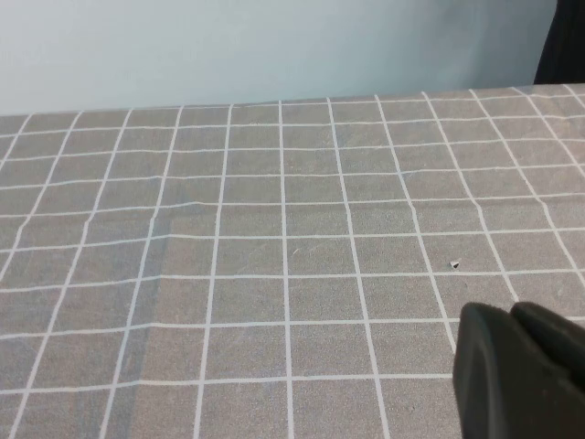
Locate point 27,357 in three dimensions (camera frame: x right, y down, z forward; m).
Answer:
(-0.178, 0.085, 0.381)

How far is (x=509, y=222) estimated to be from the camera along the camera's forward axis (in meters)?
0.479

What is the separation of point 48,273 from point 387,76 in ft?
1.712

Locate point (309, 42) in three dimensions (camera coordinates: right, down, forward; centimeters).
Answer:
(2.6, -24.7, 72.6)

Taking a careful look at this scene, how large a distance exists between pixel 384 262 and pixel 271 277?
0.092 metres

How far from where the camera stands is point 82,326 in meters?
0.400

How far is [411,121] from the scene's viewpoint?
2.008 ft

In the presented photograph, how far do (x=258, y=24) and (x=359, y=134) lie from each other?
225 mm

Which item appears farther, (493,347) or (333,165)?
(333,165)

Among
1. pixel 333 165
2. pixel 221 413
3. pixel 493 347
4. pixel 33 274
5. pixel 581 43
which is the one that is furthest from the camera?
pixel 581 43

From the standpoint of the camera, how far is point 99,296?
421 mm

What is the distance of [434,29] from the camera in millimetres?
736

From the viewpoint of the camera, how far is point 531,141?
0.578 meters

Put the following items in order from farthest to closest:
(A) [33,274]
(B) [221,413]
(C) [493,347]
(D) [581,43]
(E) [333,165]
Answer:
(D) [581,43]
(E) [333,165]
(A) [33,274]
(B) [221,413]
(C) [493,347]

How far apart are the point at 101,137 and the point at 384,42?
38.6 centimetres

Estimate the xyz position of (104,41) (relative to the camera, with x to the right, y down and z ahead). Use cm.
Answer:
(-22.9, -23.7, 69.5)

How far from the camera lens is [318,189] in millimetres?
519

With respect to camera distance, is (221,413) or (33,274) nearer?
(221,413)

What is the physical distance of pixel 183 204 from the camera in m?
0.505

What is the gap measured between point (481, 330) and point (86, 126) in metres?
0.588

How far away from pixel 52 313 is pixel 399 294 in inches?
10.11

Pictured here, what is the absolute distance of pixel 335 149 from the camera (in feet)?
1.878

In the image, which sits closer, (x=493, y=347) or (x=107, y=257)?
(x=493, y=347)
